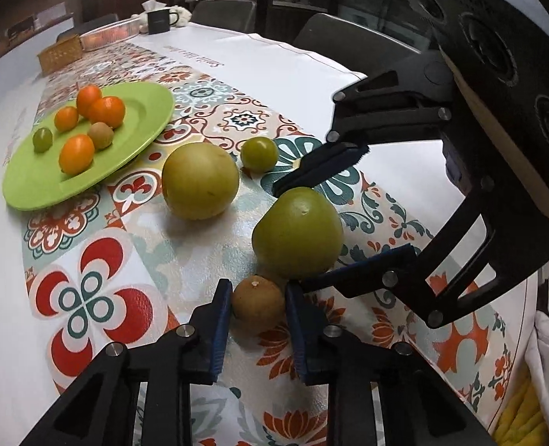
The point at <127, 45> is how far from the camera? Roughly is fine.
482 mm.
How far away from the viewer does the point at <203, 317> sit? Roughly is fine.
88 mm.
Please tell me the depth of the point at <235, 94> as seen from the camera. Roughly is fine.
269 mm.
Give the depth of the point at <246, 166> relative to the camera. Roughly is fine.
178 mm.
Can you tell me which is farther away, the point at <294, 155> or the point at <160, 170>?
The point at <294, 155>.
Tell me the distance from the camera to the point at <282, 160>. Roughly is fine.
201 mm.
